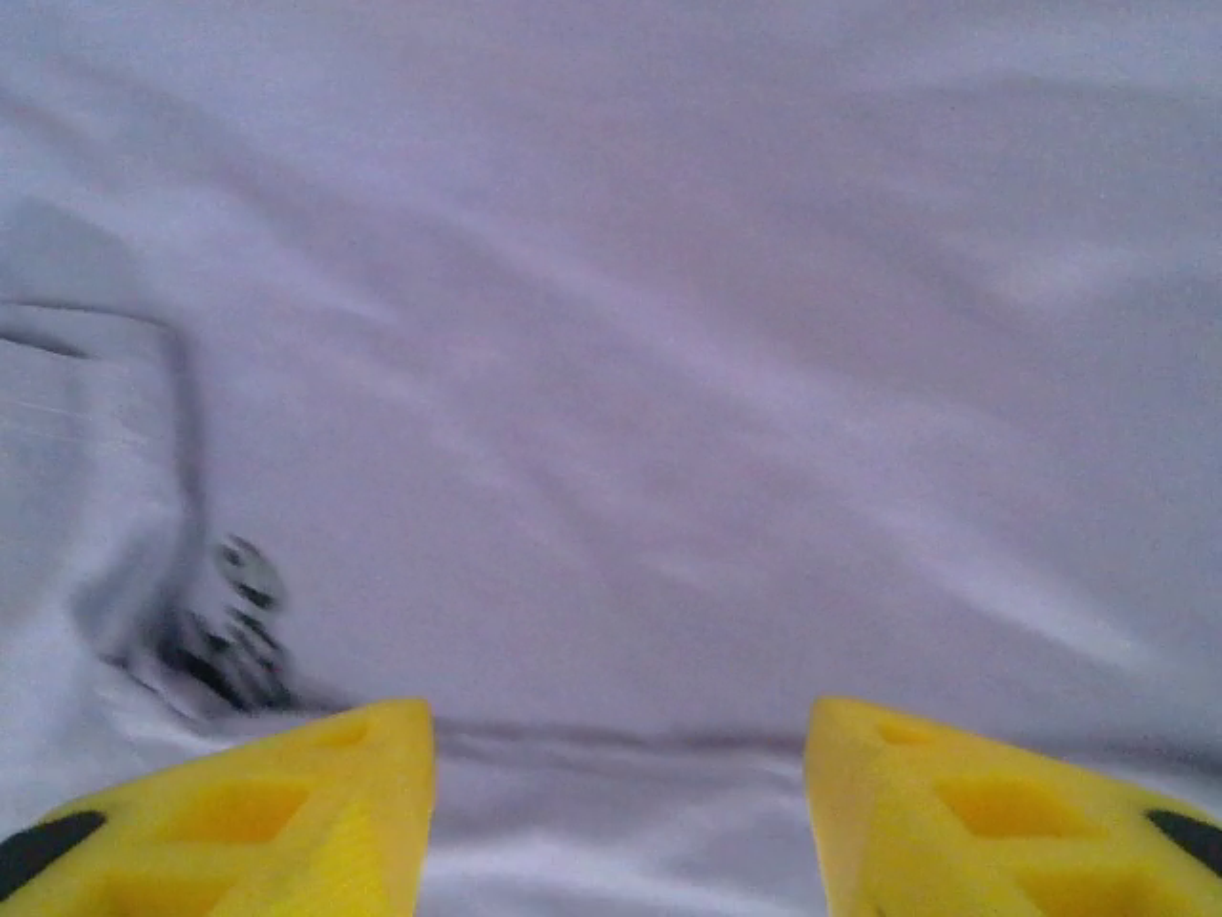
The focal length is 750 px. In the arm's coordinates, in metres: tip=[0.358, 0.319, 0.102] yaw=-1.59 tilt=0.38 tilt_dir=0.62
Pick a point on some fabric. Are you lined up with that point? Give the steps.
Fabric: at (669, 344)
Where the gripper would land: (701, 555)
Error right in the image ≈ -0.007 m
Error up in the image ≈ 0.047 m
Image right, in the arm's axes = (cos(yaw), sin(yaw)) = (cos(-1.59), sin(-1.59)) = (-0.019, -1.000)
Image up, in the arm's axes = (-sin(yaw), cos(yaw)) = (1.000, -0.019)
Move = error right × image right + error up × image up = -0.007 × (-0.019, -1.000) + 0.047 × (1.000, -0.019) = (0.047, 0.006) m
Goal = tip + move = (0.358, 0.319) + (0.047, 0.006) = (0.405, 0.325) m
Length of the move = √(0.047² + 0.006²) = 0.047 m
Lined up (within 0.02 m)? 0.047 ≥ 0.02, so no
